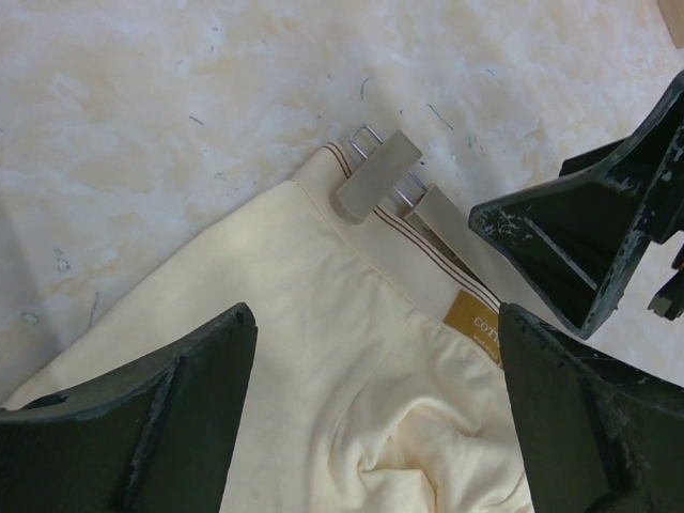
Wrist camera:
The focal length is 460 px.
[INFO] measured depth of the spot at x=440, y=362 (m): 0.242
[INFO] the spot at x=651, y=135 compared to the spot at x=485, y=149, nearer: spot at x=651, y=135
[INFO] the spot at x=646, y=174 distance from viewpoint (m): 0.141
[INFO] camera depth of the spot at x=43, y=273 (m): 0.199
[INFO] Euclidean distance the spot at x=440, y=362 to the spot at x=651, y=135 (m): 0.149
